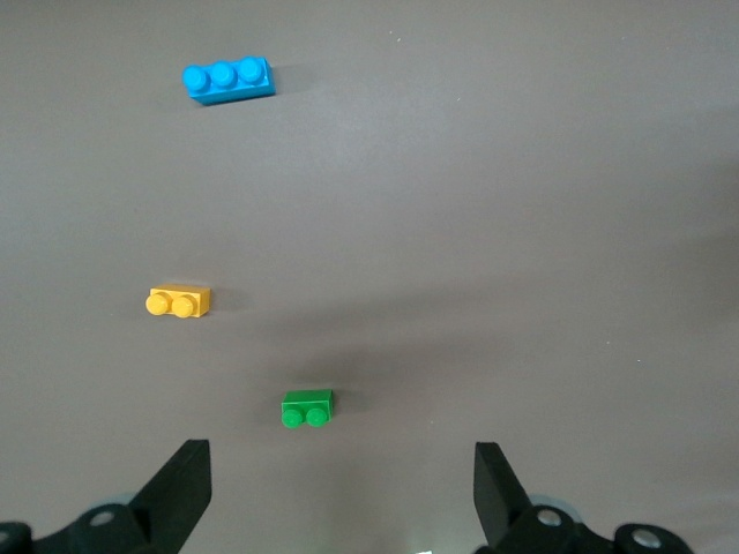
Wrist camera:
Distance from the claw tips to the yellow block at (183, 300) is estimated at 45 cm.
